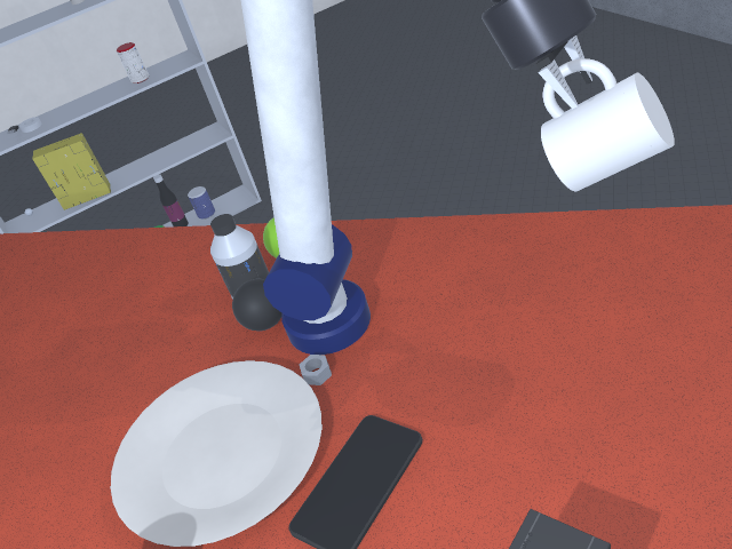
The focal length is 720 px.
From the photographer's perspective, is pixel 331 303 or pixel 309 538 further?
pixel 331 303

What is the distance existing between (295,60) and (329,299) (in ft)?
0.910

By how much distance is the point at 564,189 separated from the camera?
2477 mm

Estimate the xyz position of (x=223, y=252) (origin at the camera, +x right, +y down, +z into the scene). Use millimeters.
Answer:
(-181, -28, 923)

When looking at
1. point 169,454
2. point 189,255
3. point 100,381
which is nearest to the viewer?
point 169,454

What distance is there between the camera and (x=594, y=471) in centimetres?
67.6

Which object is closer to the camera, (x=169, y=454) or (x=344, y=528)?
(x=344, y=528)

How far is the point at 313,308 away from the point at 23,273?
608 mm

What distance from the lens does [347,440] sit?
0.770 meters

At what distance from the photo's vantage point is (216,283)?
1037 millimetres

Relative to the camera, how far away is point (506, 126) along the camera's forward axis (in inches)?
113.14

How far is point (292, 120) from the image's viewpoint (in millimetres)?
681

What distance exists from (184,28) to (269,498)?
7.000 feet

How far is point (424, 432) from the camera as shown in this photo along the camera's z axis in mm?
754

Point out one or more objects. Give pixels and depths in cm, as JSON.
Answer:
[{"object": "ball", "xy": [254, 307], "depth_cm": 89.0}, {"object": "mug", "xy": [604, 127], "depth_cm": 59.3}, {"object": "phone", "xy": [356, 485], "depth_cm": 71.6}, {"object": "bottle", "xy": [236, 253], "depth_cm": 92.3}]

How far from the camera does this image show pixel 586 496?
0.659 m

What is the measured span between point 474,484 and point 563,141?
0.331 meters

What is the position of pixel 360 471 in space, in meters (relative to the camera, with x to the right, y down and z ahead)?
(-0.005, 0.198, 0.727)
